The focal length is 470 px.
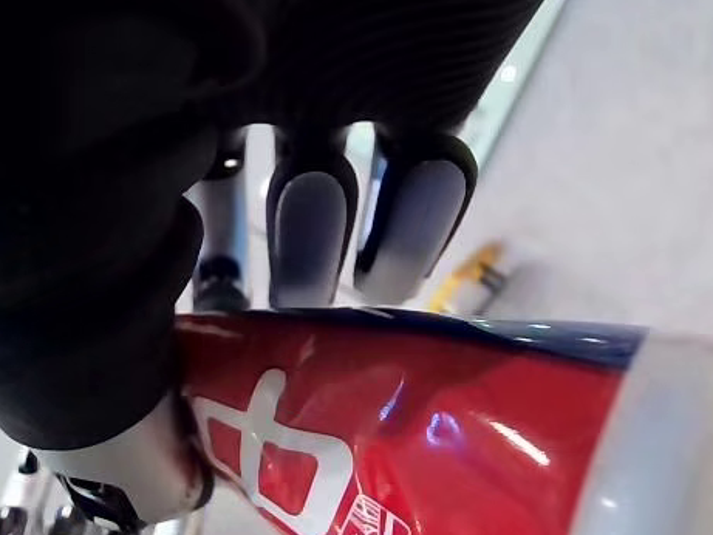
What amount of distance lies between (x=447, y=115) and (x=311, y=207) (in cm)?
3.4

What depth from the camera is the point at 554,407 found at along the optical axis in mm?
66

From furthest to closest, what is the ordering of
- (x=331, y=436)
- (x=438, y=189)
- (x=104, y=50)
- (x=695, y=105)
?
(x=695, y=105), (x=438, y=189), (x=331, y=436), (x=104, y=50)

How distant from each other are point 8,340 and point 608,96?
555 millimetres

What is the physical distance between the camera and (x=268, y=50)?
0.223 feet

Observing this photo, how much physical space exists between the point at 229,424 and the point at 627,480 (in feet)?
0.207

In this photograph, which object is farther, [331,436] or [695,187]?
[695,187]

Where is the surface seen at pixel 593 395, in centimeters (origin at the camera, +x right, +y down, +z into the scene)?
(3.1, 1.7, 6.5)

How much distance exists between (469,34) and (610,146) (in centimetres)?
50.6

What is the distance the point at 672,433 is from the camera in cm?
6.3

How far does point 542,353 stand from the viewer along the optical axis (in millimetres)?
72

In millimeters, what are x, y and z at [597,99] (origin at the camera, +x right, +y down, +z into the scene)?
(228, -159, 510)

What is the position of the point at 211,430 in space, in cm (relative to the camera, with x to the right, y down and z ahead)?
(-2.9, 3.3, 8.8)

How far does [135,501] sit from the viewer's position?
0.288 ft

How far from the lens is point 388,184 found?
10.3 cm

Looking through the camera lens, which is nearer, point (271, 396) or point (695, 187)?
point (271, 396)

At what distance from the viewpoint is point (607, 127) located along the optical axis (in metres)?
0.513

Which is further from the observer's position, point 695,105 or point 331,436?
point 695,105

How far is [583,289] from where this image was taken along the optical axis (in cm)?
58.4

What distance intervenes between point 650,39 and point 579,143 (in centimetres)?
9.9

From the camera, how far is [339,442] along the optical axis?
0.073 metres

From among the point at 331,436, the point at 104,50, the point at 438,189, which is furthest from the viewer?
the point at 438,189
